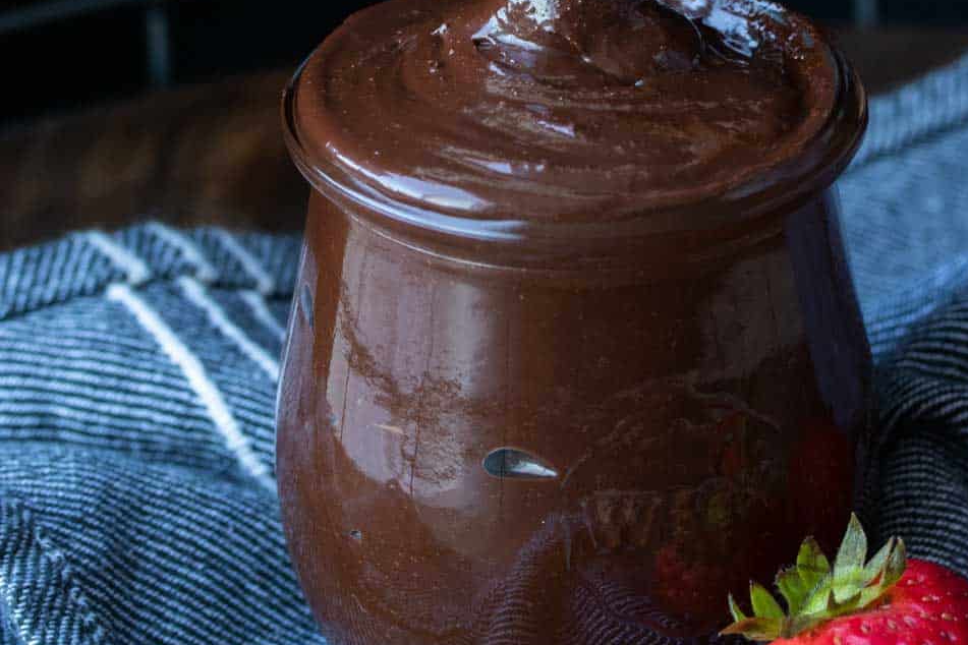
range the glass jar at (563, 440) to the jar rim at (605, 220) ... 2.9 cm
